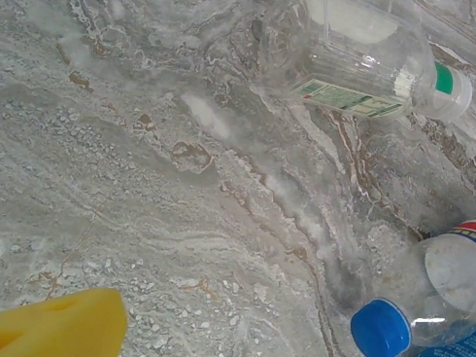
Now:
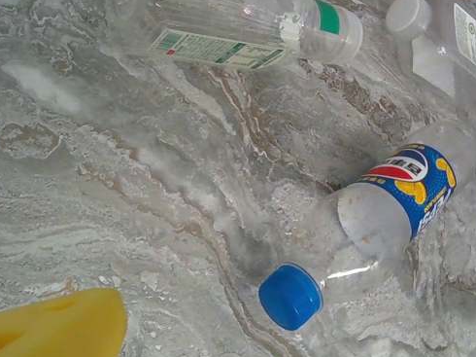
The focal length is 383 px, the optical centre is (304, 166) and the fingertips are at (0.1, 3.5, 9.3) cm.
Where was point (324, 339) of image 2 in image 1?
out of view
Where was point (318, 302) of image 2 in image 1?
[407, 341]
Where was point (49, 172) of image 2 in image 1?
[200, 185]
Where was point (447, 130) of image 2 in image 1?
out of view
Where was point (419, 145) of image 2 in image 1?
out of view
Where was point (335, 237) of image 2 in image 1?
[419, 283]
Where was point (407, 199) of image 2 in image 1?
out of view
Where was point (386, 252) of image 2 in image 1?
out of view
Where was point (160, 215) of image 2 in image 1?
[276, 236]
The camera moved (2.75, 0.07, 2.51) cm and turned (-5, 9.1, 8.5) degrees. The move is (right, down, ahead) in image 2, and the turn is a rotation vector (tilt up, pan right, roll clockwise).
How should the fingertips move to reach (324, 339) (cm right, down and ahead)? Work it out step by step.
Match in image 1: out of view, so can't triangulate
Estimated depth ≈ 25.3 cm
Right of the camera = (x - centre x) × depth / focal length = (324 - 304) × 25.3 / 383 = 1.3 cm
Down from the camera = (y - centre y) × depth / focal length = (339 - 166) × 25.3 / 383 = 11.4 cm
Offset = (right, down, depth) - fingertips = (1.3, 11.4, 25.3) - (0.1, 3.5, 9.3) = (1.2, 7.9, 16.0) cm
Would closing now pinch that exact spot? no
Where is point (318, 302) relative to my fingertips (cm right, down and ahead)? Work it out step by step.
Match in image 1: (407, 341)
Lens distortion: small
With the camera's turn undone = (407, 341) rotated by (5, -9.1, -8.5) degrees = (362, 286)
Disparity in x = 362 - 318 = 44 px
Pixels from centre = 362 - 304 = 58 px
Depth = (focal length × move right - pixels from centre × move ahead) / disparity = (383 × 2.75 - 58 × 2.51) / 44 = (1053.25 - 145.58) / 44 = 907.67 / 44 = 20.6 cm
Right of the camera = (x - centre x) × depth / focal length = (318 - 304) × 20.6 / 383 = 0.8 cm
Down from the camera = (y - centre y) × depth / focal length = (302 - 166) × 20.6 / 383 = 7.3 cm
Offset = (right, down, depth) - fingertips = (0.8, 7.3, 20.6) - (0.1, 3.5, 9.3) = (0.7, 3.8, 11.3) cm
Would closing now pinch that exact spot? no
